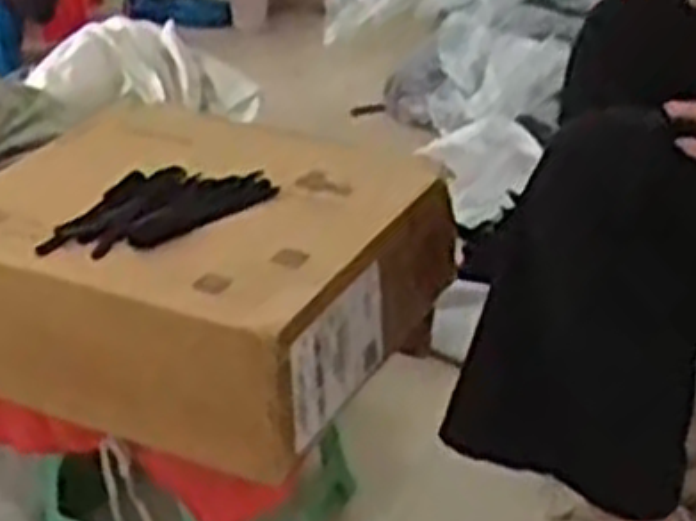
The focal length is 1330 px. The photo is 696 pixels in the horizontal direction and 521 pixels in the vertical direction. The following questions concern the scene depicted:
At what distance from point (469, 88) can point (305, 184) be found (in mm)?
975

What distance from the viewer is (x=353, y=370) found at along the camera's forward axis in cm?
114.1

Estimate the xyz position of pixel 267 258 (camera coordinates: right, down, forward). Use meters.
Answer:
(-0.067, -0.002, 1.116)

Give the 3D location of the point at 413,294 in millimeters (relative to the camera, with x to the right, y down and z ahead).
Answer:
(63, 32, 1275)

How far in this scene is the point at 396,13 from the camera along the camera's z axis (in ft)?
8.071

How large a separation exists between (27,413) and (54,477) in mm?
77

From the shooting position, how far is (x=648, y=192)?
1121mm

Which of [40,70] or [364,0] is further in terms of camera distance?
[364,0]

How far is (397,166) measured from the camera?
4.149ft

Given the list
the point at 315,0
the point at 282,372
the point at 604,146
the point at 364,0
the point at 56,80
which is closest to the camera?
the point at 282,372

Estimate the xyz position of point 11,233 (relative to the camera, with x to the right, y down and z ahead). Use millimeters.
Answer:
(-293, -23, 1150)

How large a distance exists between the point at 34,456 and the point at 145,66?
3.317 ft

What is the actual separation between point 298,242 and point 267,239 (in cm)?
2.8

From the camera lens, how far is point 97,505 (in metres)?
1.249

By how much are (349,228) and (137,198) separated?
0.634 feet

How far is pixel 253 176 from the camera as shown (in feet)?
4.029

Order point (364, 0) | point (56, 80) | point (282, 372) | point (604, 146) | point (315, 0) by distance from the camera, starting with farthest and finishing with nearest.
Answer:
point (315, 0), point (364, 0), point (56, 80), point (604, 146), point (282, 372)

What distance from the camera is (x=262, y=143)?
1.316m

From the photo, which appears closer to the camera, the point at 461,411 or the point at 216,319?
the point at 216,319

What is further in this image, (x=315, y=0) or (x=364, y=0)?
(x=315, y=0)

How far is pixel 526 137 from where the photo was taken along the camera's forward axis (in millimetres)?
1947

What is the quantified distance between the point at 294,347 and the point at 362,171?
0.266 m

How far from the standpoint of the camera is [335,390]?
1120mm
